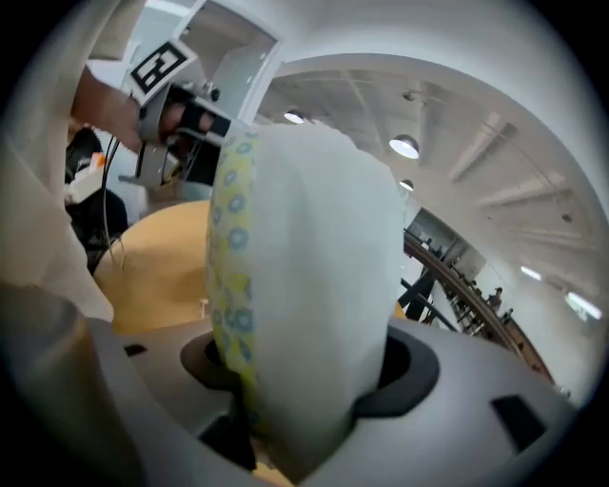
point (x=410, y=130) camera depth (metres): 2.6
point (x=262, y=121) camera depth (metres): 2.8
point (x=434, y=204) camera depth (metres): 3.9
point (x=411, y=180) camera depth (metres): 4.1
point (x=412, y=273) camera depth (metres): 3.0
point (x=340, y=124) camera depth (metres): 3.6
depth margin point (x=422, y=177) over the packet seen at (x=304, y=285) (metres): 3.8
